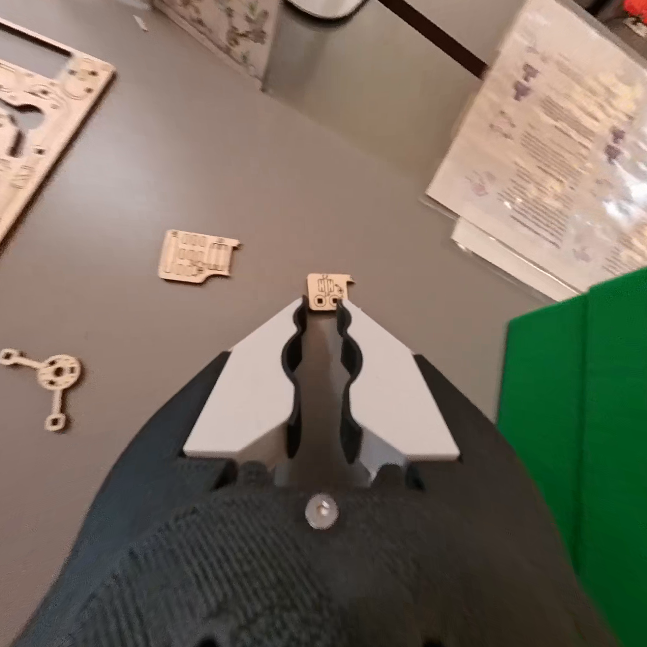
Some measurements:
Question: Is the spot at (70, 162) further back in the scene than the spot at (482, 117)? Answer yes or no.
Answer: No.

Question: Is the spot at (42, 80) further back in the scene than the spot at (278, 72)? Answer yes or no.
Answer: No.

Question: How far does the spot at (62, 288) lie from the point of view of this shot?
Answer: Approximately 134 millimeters.

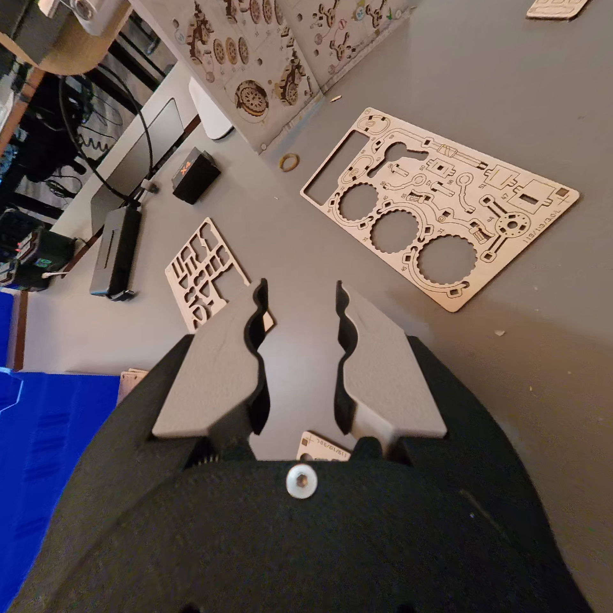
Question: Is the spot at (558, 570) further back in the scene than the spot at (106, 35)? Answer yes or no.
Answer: No.

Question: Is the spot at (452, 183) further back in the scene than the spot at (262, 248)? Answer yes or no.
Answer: No.

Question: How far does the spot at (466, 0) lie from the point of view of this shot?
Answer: Approximately 193 millimeters.

